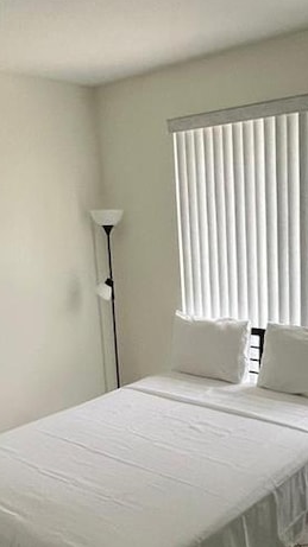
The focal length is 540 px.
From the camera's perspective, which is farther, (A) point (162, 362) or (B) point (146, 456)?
(A) point (162, 362)

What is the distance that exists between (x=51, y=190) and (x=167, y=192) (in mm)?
811

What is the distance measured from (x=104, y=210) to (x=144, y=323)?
35.7 inches

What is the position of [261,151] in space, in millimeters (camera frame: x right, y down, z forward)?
(660, -726, 3385)

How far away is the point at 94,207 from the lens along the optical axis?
167 inches

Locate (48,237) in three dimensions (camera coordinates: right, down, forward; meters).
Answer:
(-0.74, -0.23, 3.89)

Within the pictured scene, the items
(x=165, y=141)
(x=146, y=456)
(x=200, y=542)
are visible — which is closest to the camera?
(x=200, y=542)

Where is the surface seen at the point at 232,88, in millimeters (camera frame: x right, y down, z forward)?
(488, -1113, 3444)

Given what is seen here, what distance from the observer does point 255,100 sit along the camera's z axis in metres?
3.35

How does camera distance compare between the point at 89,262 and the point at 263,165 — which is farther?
the point at 89,262

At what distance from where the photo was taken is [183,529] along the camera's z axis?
1762mm

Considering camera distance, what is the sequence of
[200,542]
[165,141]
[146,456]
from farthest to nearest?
[165,141], [146,456], [200,542]

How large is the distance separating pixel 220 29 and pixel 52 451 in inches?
92.1

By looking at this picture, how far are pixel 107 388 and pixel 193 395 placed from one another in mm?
1436

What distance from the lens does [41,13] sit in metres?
2.63

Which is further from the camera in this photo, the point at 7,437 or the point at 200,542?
the point at 7,437

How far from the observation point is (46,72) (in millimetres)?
3734

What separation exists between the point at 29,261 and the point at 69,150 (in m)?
0.88

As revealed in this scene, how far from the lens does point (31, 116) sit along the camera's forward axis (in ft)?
12.4

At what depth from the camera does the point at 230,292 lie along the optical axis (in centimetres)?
363

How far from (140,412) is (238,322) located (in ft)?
2.94

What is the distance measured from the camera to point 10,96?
3.66 m

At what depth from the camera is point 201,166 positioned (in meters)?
3.69
